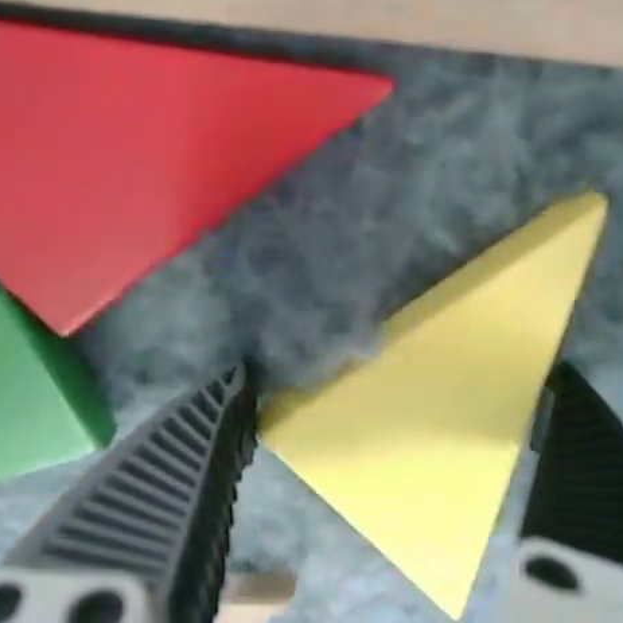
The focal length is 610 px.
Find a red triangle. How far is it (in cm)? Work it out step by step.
Location: (76, 155)
Edge pixels: (99, 308), (138, 43)
Apparent size = sqrt((138 - 99)^2 + (308 - 43)^2) = 268 px
True size ≈ 4.1 cm
Depth = focal length * true size / apparent size = 610 * 4.1 / 268 = 9.3 cm
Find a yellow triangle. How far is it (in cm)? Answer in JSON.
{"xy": [411, 442], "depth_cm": 11.6}
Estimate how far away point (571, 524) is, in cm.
8.3
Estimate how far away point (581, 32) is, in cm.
8.0
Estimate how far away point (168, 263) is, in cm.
10.7
